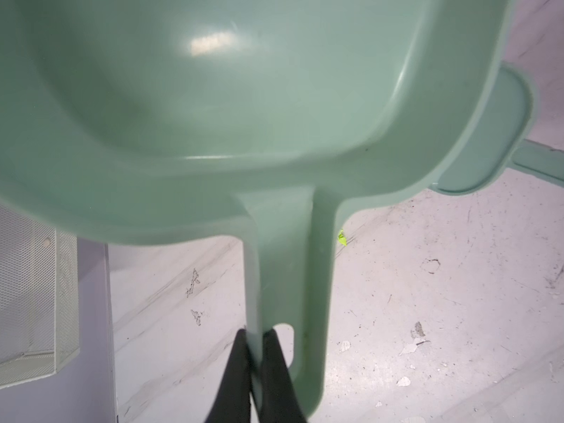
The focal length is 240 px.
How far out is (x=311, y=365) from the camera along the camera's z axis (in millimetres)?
91

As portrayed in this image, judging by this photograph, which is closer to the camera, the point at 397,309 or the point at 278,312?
the point at 278,312

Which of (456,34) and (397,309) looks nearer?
(456,34)

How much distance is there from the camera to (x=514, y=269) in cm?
35.3

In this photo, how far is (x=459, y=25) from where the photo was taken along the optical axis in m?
0.085

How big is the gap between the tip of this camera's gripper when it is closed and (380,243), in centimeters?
32.4

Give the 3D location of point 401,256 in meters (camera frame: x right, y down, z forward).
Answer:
(0.173, 0.062, 0.372)

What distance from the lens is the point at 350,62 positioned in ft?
0.287

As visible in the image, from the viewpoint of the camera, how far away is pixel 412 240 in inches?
14.65

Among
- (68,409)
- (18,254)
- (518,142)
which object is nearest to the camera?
(518,142)

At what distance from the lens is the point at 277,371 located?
0.073 metres

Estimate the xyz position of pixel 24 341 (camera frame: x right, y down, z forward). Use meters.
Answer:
(-0.360, 0.170, 0.297)

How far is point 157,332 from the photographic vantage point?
0.408 metres

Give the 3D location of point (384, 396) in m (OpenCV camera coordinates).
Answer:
(0.141, 0.242, 0.354)

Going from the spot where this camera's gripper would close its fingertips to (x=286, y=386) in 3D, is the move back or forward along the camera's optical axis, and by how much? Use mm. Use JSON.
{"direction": "back", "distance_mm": 26}

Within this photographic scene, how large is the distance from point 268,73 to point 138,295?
473mm

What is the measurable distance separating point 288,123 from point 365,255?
327mm

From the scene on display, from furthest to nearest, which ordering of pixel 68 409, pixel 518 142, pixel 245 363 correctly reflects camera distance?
pixel 68 409 → pixel 518 142 → pixel 245 363

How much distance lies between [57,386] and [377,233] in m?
0.573

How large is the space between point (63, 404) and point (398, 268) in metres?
0.586

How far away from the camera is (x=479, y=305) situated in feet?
1.157

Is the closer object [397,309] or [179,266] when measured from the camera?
[397,309]

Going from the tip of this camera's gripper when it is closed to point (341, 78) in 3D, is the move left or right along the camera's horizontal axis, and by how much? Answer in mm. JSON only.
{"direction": "right", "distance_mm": 32}

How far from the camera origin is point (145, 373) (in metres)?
0.403

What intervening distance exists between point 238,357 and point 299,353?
0.026 meters

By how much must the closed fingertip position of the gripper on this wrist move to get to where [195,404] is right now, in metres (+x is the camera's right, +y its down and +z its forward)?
(-0.134, 0.249, 0.291)

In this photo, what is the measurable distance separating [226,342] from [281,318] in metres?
0.361
